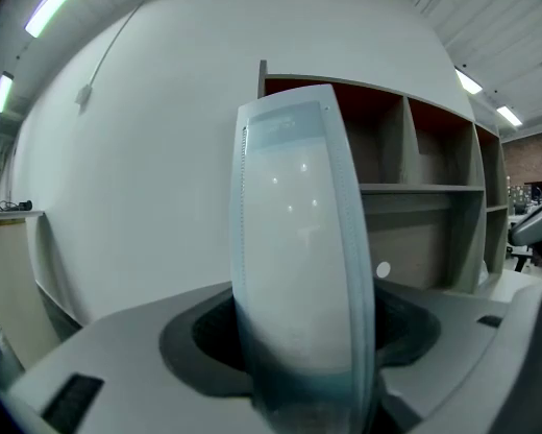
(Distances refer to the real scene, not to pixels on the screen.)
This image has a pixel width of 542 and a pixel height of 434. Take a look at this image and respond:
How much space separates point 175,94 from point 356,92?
0.53m

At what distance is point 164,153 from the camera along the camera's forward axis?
40.3 centimetres

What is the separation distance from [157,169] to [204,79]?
30.6cm

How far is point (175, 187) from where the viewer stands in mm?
406

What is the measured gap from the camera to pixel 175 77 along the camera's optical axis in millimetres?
385

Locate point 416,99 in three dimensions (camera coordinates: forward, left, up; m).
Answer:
(0.206, -0.321, 0.267)

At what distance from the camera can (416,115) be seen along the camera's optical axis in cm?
25.9

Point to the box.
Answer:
(295,281)

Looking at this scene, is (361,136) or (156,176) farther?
(156,176)

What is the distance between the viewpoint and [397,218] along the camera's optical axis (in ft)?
1.17

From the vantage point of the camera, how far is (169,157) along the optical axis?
0.40m

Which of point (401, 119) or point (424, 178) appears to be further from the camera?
point (424, 178)

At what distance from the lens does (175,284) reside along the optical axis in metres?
0.43

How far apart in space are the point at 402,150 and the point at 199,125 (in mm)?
522

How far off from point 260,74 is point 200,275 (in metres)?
0.49

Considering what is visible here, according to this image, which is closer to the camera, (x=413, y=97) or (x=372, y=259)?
(x=413, y=97)

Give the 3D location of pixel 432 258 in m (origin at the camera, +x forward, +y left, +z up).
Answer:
(0.353, -0.520, -0.151)

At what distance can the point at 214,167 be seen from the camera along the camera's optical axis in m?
0.39
